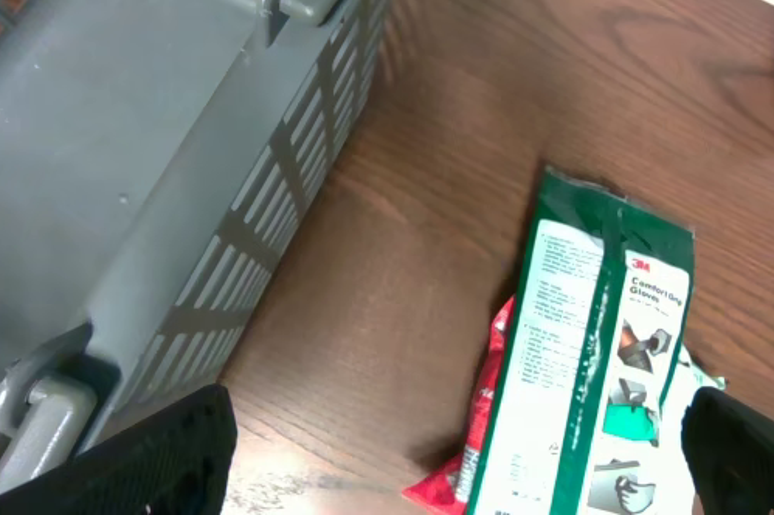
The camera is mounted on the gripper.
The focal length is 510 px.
- Would you say the green package is left or right of the gripper?
= right
- So how far away from us is the green package in this picture (centimeters)? Round it. Leave out the unit.
= 35
